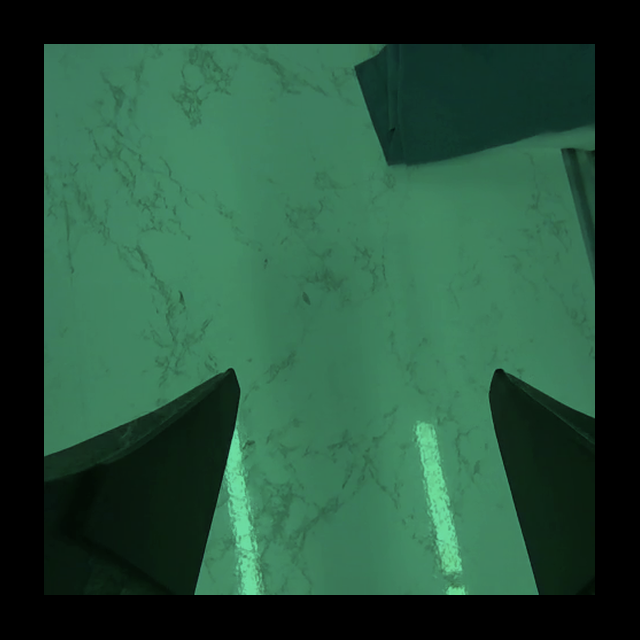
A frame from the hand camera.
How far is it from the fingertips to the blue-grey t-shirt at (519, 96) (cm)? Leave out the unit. 35.5
